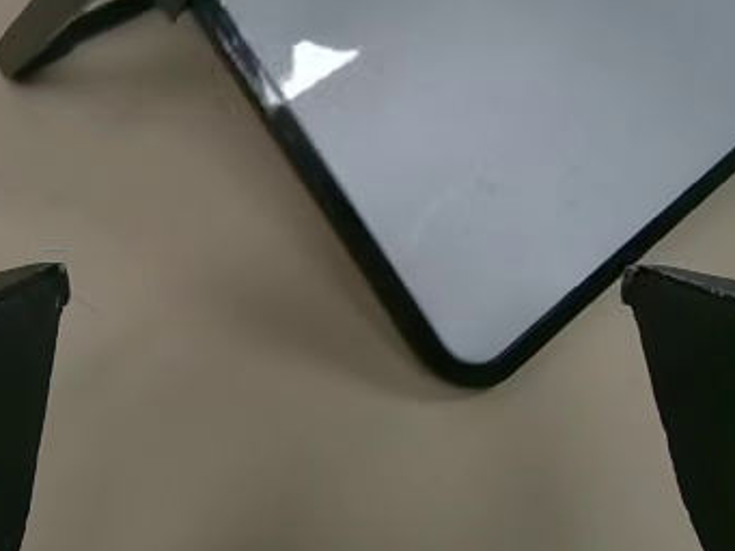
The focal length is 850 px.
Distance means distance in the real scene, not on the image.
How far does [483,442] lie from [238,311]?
0.175ft

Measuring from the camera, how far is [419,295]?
6.51 inches

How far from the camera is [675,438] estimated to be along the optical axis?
9.7 centimetres

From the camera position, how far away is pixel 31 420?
8.7 centimetres

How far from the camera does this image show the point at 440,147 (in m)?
0.172

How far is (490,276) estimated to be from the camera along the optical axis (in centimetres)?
17.3

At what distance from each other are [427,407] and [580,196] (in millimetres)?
58

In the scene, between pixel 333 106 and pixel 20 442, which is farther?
pixel 333 106

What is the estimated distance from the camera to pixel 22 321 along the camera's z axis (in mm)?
85

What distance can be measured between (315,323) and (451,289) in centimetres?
2.8

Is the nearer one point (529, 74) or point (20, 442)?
point (20, 442)

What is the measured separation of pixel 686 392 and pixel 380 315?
0.283 ft

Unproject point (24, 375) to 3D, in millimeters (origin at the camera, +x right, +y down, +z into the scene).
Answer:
(-35, 10, 84)

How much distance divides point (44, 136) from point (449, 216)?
0.311 feet

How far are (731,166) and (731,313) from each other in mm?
134

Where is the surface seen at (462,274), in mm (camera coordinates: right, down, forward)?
(18, 0, 170)

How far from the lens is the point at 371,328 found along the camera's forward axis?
0.173 meters

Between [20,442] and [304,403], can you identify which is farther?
[304,403]

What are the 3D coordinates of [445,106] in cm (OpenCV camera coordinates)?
(1.6, -3.5, 17.4)

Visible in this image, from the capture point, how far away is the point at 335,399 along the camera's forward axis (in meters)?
0.162

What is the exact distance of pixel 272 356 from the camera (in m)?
0.165
